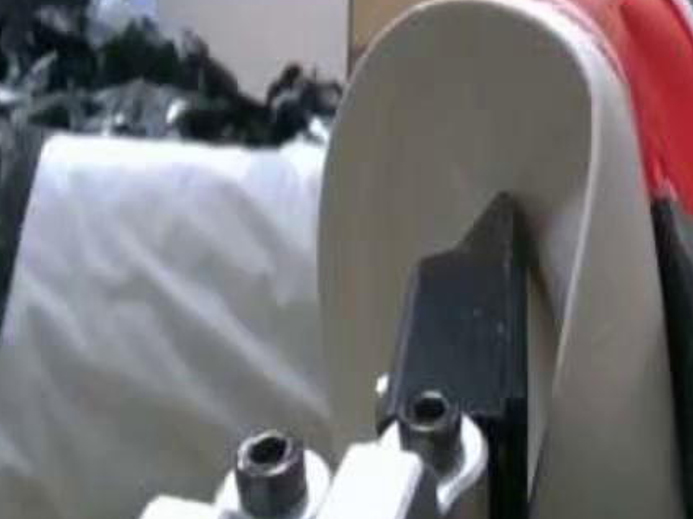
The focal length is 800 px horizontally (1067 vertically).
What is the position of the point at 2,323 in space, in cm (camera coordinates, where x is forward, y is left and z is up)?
(70.3, 26.7, -3.7)

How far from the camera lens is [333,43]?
295.5 cm

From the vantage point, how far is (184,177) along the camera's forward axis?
0.79 metres

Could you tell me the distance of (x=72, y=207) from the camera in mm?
739

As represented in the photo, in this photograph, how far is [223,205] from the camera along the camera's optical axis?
80.0 cm

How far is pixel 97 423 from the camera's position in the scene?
0.73 meters

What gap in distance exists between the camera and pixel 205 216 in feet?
2.59

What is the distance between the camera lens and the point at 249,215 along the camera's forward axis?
0.81 m

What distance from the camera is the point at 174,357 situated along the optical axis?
759 mm

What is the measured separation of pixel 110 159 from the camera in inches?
30.76

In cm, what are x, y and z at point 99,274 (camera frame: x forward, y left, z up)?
(73.9, 20.5, -0.8)
